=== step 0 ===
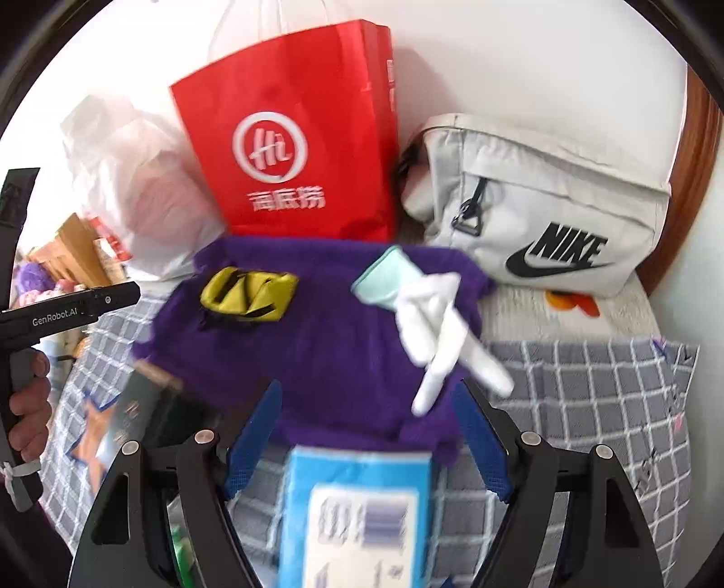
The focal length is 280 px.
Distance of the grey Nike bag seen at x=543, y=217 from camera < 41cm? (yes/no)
Yes

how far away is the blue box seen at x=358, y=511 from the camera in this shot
About 13.2cm

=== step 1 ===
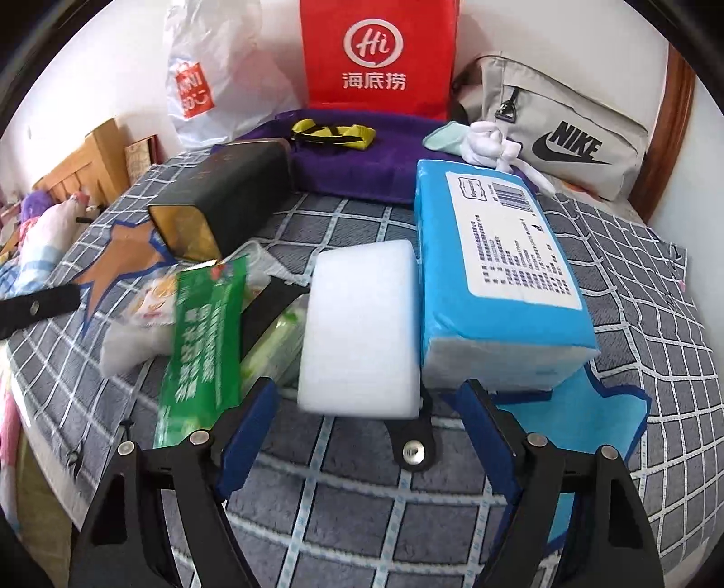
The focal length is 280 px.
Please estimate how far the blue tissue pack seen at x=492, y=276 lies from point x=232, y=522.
About 17.5cm

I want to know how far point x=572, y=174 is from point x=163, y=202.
About 51.4cm

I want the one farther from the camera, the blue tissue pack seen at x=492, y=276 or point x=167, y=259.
Point x=167, y=259

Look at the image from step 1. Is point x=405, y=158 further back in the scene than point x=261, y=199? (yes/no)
Yes

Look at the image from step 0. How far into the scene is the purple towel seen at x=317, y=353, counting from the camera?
About 26.4cm

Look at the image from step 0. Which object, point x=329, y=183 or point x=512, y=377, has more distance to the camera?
Point x=329, y=183

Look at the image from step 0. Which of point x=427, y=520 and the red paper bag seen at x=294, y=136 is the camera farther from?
The red paper bag seen at x=294, y=136

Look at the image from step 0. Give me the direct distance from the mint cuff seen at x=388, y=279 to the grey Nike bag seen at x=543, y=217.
About 17.3cm

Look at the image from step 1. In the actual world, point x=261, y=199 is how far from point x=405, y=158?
About 18.7cm

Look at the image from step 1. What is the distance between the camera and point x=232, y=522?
About 9.7cm

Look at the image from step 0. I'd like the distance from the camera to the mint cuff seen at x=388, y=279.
About 28.0cm

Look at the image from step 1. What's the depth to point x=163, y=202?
About 15.9cm

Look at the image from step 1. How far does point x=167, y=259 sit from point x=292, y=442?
About 20.2cm

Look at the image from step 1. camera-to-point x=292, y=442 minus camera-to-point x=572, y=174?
About -18.5cm

